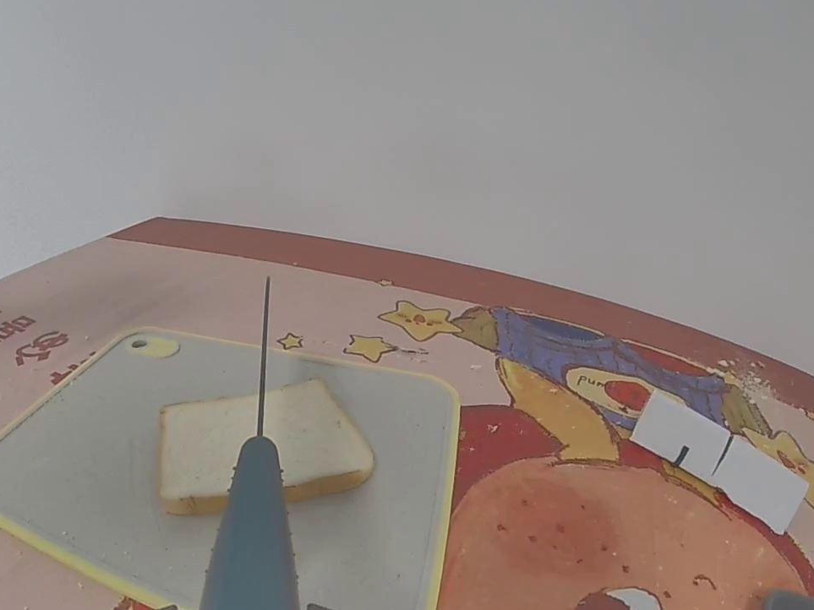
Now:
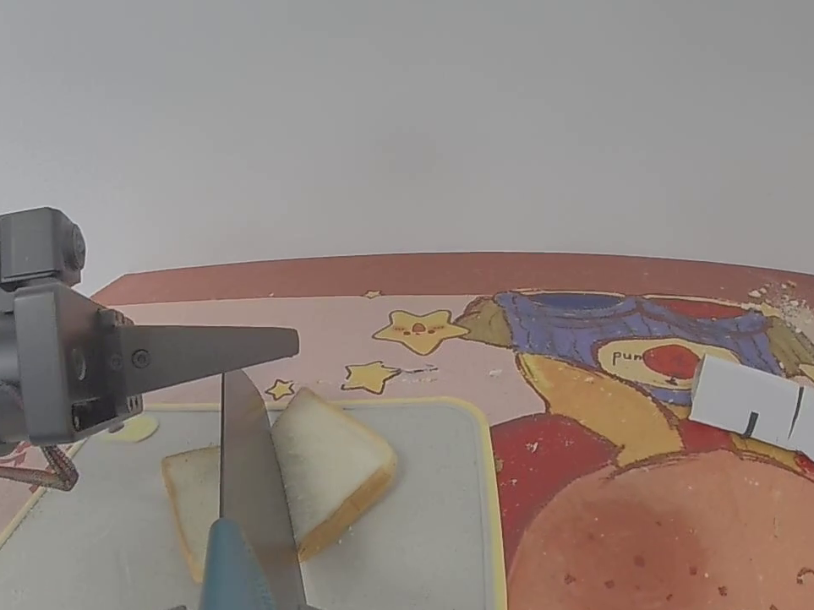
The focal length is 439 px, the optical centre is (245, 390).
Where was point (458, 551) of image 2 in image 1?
[416, 487]
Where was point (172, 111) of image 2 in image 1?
[240, 77]
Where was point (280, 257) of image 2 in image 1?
[307, 233]
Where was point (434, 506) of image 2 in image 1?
[403, 452]
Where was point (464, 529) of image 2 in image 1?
[424, 472]
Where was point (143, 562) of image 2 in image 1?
[154, 451]
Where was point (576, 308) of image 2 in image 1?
[558, 334]
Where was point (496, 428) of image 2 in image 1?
[466, 408]
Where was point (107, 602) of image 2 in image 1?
[118, 477]
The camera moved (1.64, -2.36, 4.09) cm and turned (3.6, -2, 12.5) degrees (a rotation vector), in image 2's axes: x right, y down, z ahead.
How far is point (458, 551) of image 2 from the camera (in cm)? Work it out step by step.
Match in image 1: (416, 487)
Lens distortion: too large to triangulate
Depth ≈ 15.8 cm
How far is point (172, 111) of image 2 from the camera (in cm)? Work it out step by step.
Match in image 1: (240, 77)
Lens distortion: too large to triangulate
Depth ≈ 47.2 cm
